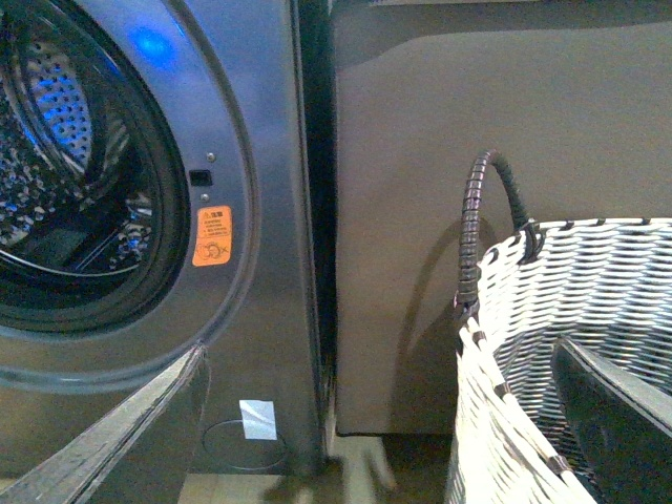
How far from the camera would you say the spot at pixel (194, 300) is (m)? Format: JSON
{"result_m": 0.429}
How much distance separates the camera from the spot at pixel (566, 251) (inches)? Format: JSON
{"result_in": 14.7}
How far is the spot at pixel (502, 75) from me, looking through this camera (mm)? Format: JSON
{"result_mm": 321}
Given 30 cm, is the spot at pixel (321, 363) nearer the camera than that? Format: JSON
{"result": false}
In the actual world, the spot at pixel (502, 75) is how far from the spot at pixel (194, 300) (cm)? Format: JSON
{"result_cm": 34.8}
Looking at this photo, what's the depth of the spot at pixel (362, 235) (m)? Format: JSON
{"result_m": 0.407}
